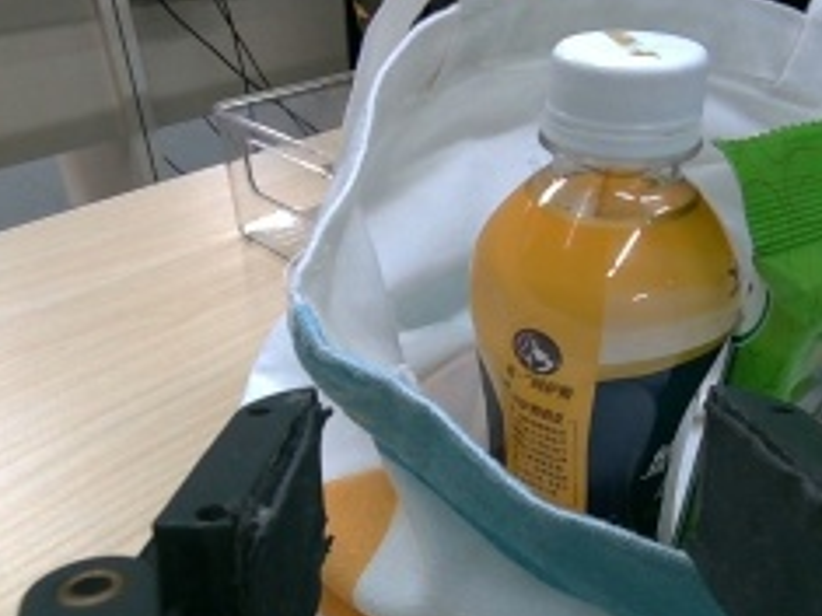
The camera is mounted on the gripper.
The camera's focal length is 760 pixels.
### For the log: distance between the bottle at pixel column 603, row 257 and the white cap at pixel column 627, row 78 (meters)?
0.033 meters

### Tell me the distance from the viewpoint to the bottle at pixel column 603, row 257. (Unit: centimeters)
15.1 centimeters

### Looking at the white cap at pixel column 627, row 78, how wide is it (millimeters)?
29 millimeters

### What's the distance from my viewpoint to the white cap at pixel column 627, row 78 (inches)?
5.4 inches

